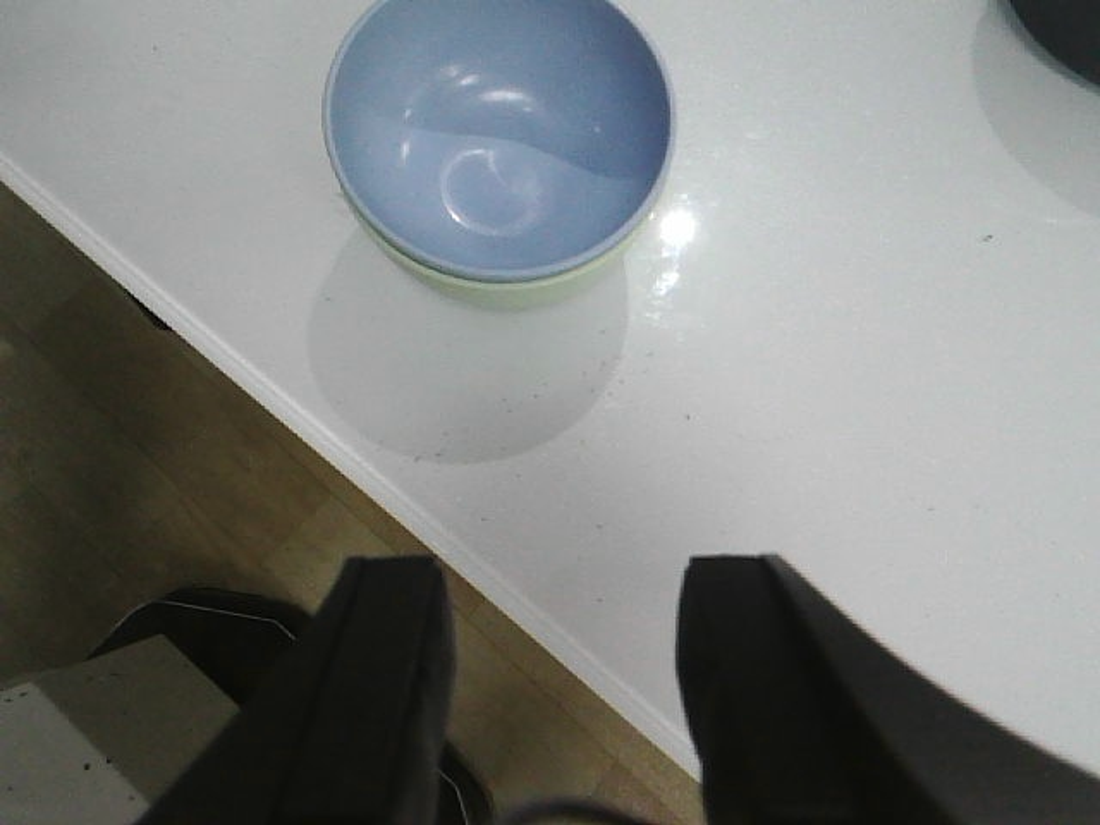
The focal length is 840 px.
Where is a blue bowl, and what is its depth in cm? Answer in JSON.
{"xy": [499, 129], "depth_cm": 38.4}
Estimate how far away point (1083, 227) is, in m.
0.398
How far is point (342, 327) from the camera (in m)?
0.375
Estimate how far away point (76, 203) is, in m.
0.395
